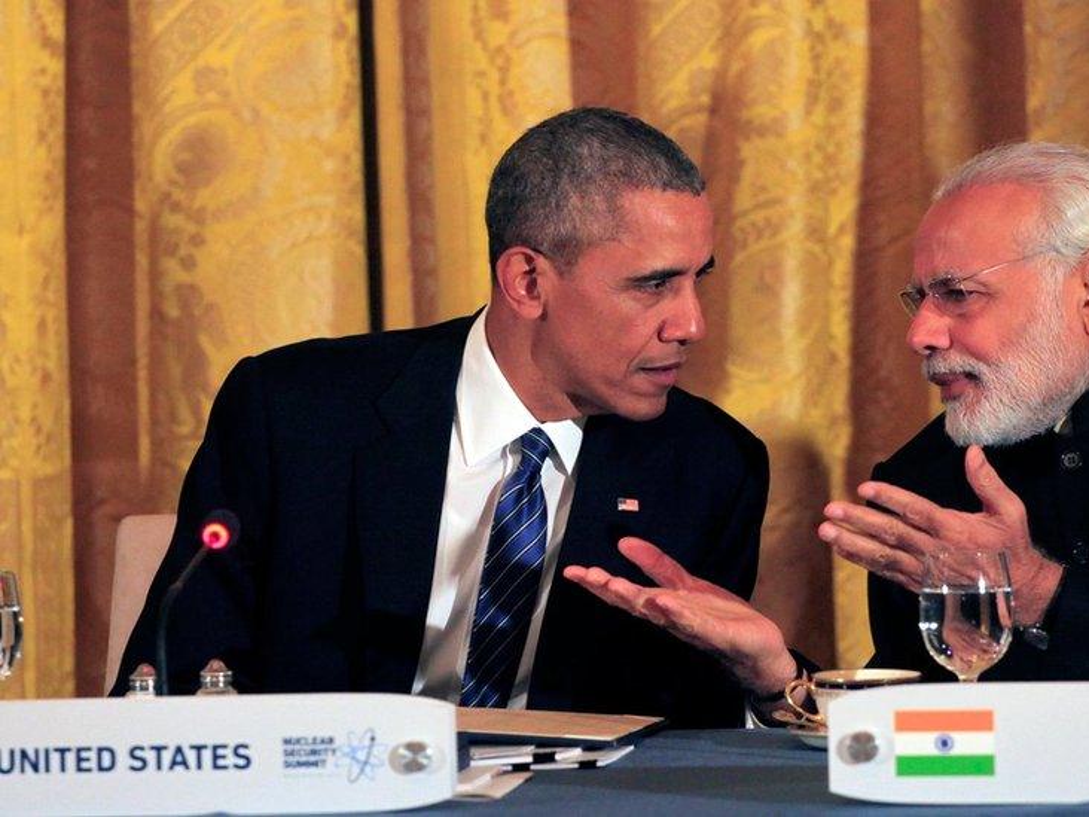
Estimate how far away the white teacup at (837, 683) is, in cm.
430.5
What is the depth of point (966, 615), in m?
3.943
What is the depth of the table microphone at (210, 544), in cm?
384.4
